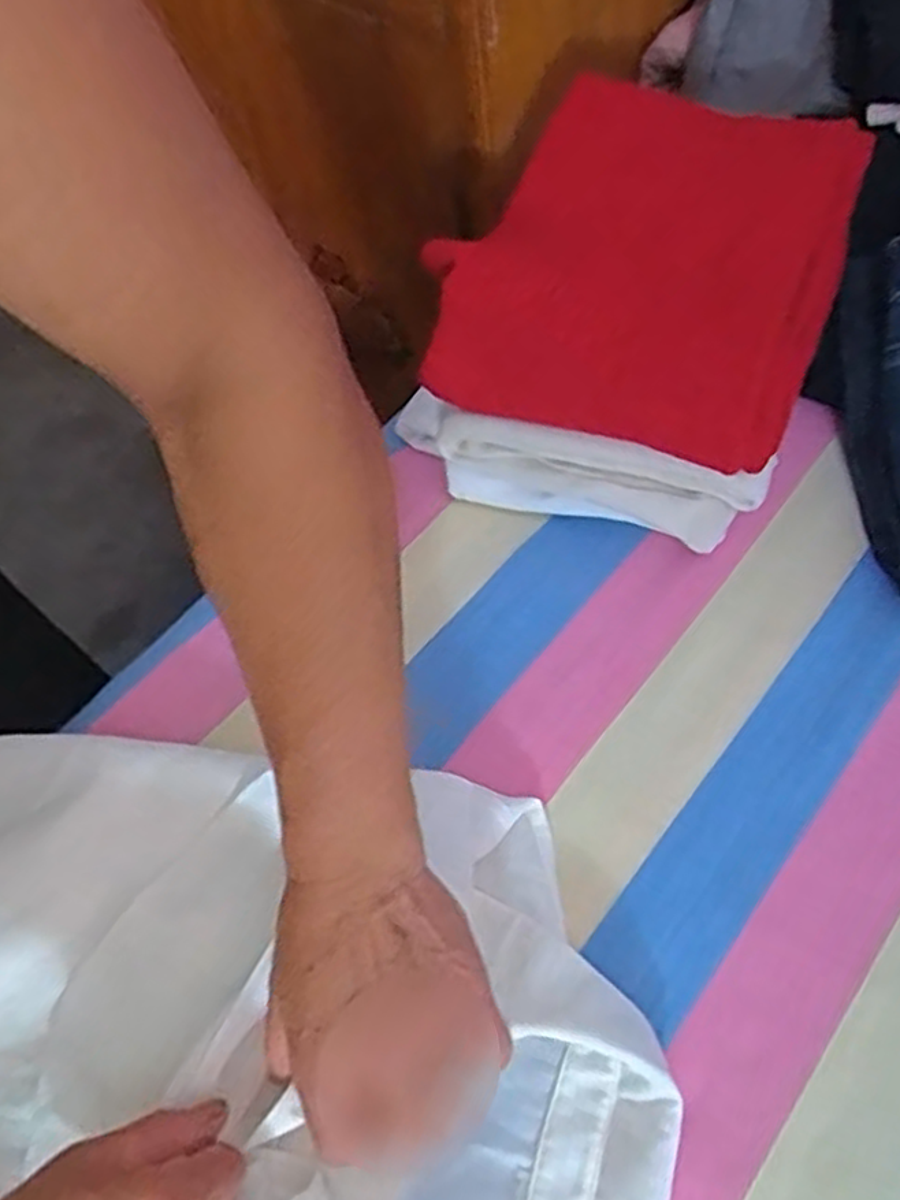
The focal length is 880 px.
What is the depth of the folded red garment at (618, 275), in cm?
50.4
